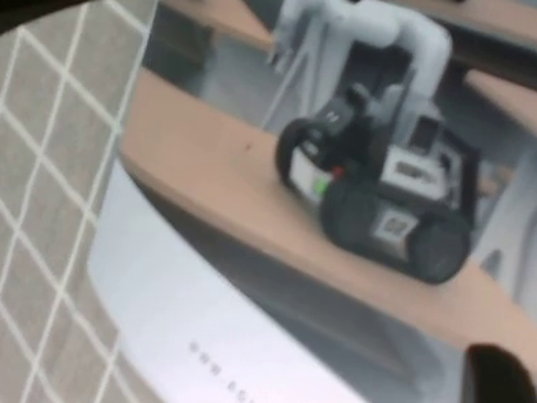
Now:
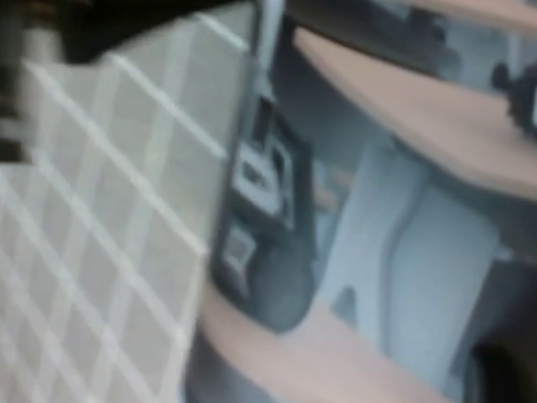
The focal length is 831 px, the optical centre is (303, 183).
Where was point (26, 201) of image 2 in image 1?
out of view
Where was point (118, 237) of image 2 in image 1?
[13, 199]
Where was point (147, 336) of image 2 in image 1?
[35, 289]
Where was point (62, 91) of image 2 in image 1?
out of view
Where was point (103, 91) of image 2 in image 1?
[5, 64]
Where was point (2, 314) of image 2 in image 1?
out of view
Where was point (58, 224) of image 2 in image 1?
out of view
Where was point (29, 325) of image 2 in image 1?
out of view
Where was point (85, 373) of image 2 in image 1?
out of view
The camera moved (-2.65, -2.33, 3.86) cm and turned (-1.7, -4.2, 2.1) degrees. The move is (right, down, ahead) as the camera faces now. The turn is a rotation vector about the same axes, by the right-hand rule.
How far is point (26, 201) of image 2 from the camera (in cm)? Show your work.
In image 1: out of view, so can't triangulate
Estimated depth ≈ 43.7 cm
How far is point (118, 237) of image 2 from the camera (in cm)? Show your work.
In image 1: (13, 199)
Lens distortion: small
Corrected for the turn = (13, 199) rotated by (1.7, 4.2, -2.1) degrees = (80, 184)
Disparity in y = 184 - 237 = -53 px
Pixels from centre = 184 - 183 = 1 px
Depth = (focal length * move down - pixels from centre * move ahead) / disparity = (831 * (-2.33) - 1 * 3.86) / (-53) = (-1936.23 - 3.86) / (-53) = -1940.09 / (-53) = 36.6 cm
